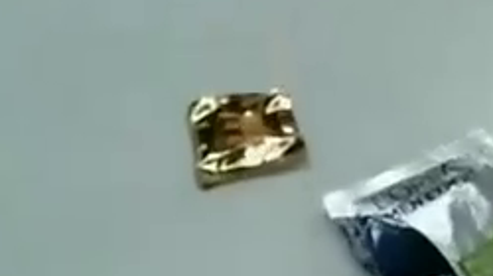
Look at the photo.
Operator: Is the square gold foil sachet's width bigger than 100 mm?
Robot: no
